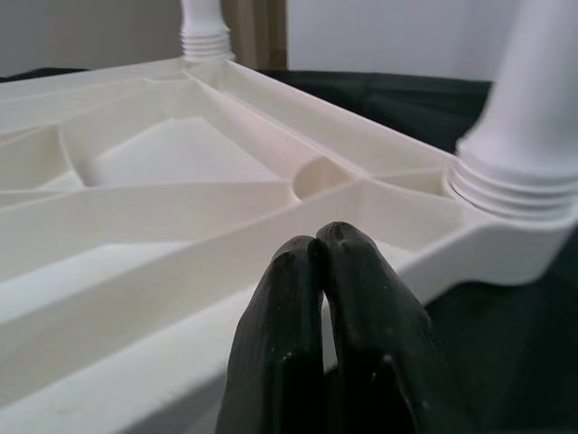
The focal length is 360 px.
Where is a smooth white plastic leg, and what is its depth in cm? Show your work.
Pixel: (517, 167)
Opposite edges: (513, 32), (513, 217)
Size in the image = 217 − 32 = 185 px
Actual size ≈ 7.0 cm
Distance = focal length × actual size / size in the image = 360 × 7.0 / 185 = 13.6 cm
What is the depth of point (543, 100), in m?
0.130
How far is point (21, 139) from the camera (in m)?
0.217
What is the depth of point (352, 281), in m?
0.068
